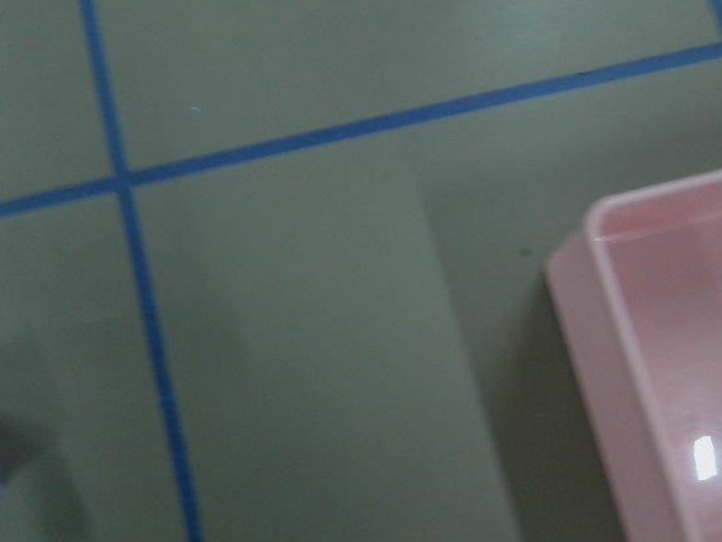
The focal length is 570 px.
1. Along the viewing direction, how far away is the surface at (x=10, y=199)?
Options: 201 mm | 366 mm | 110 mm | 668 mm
366 mm
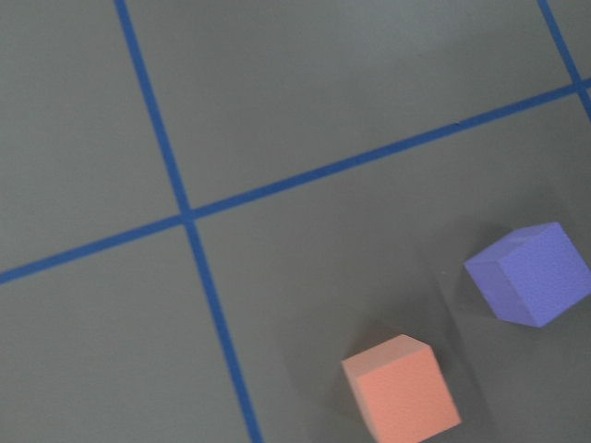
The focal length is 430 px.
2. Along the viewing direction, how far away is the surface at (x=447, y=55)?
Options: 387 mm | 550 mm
387 mm
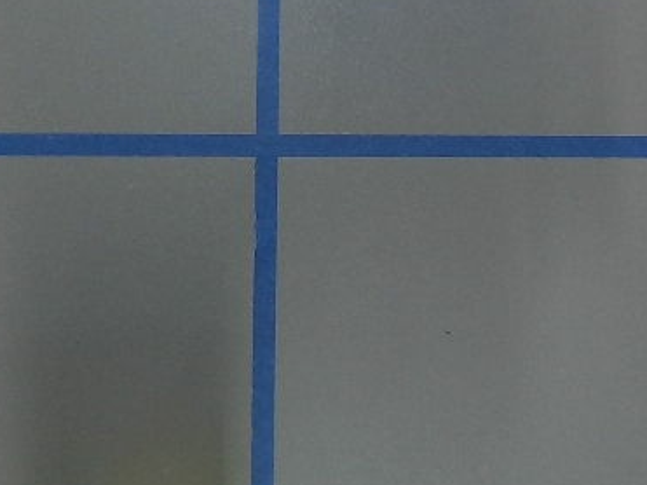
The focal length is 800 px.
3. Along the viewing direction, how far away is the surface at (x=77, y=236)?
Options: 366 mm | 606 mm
366 mm
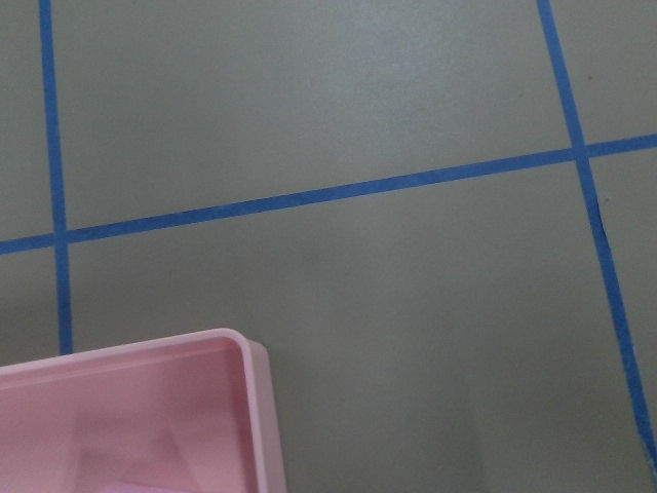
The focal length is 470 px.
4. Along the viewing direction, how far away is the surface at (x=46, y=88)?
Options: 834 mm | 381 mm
381 mm
